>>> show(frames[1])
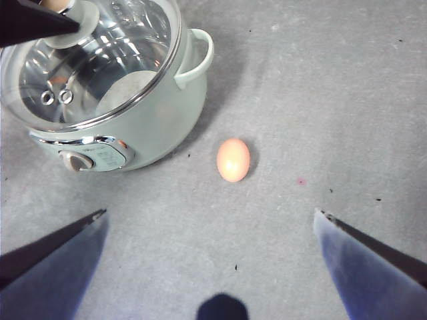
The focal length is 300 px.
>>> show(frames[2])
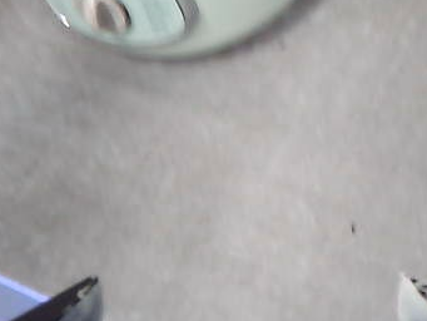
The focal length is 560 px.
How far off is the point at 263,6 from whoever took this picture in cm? 42.6
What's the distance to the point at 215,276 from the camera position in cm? 39.0
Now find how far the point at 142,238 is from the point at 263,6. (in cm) 19.4
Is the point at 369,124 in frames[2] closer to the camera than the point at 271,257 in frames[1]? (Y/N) N
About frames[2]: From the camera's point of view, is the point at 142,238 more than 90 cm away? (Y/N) N
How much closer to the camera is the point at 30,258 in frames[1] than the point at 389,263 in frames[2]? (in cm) 28.3
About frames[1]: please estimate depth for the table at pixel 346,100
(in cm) 40.9
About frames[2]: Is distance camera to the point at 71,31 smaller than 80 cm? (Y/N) Y
